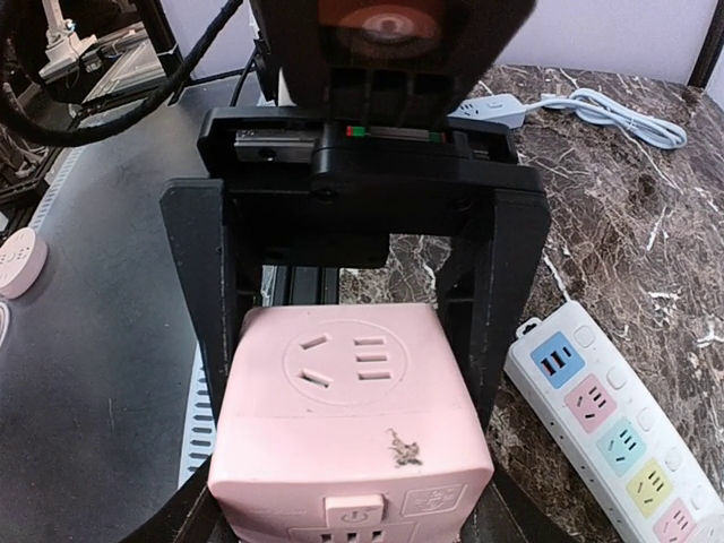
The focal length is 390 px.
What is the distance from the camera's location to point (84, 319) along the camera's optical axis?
35.4 centimetres

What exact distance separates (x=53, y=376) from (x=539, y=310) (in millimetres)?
487

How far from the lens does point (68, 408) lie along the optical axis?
301mm

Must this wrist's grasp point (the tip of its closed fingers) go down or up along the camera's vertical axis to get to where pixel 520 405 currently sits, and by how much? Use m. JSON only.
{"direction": "down", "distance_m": 0.050}

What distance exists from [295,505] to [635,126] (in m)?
0.56

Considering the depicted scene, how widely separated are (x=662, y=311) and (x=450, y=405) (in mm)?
341

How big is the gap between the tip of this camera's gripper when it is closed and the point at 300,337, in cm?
3.8

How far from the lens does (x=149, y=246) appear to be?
1.299 feet

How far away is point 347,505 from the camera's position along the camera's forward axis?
0.07 m

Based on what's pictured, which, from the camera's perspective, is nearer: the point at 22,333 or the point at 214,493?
the point at 214,493

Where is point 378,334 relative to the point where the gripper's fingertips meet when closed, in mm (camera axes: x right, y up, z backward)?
(7, 35, -10)

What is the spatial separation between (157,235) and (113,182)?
0.16m

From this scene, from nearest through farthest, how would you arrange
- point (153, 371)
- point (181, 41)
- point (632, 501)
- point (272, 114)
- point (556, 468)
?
point (272, 114), point (632, 501), point (556, 468), point (153, 371), point (181, 41)

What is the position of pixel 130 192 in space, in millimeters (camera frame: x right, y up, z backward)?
(-294, 106, -453)

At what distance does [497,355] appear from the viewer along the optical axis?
99mm

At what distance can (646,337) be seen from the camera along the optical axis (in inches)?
10.87

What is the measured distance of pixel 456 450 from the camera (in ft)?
0.23

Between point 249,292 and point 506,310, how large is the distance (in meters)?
0.08

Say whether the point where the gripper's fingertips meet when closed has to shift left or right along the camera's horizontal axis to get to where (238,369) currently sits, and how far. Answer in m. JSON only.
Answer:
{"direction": "left", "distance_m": 0.028}

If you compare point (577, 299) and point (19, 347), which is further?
point (19, 347)

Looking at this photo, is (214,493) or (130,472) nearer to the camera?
(214,493)

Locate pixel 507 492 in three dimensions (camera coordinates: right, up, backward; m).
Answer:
(0.033, -0.047, -0.069)

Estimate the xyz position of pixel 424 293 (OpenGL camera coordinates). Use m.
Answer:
(0.063, -0.018, -0.329)

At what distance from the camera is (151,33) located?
0.52 meters

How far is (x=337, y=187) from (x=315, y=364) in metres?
0.05

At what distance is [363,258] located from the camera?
150 mm

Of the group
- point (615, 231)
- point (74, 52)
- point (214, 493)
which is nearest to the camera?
point (214, 493)
